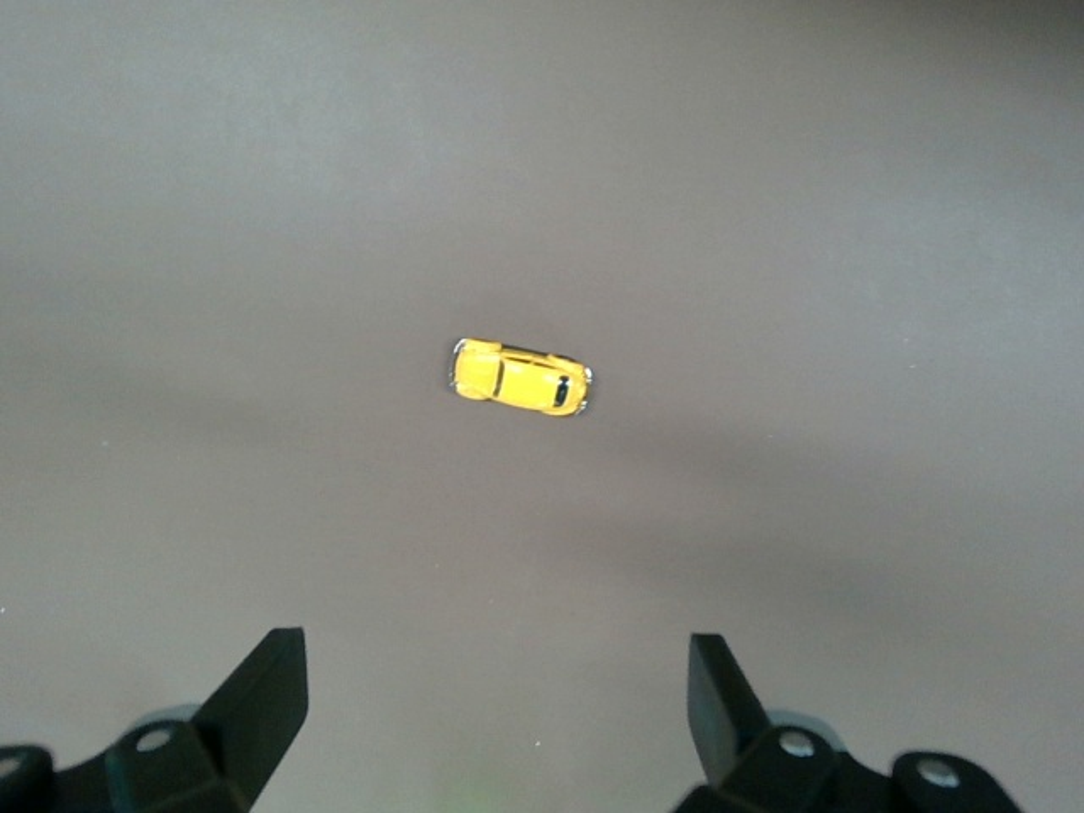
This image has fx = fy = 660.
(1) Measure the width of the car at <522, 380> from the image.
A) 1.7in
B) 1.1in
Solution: A)
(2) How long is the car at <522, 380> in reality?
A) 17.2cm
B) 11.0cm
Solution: B)
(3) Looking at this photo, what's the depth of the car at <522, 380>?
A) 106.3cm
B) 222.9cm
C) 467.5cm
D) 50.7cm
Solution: D)
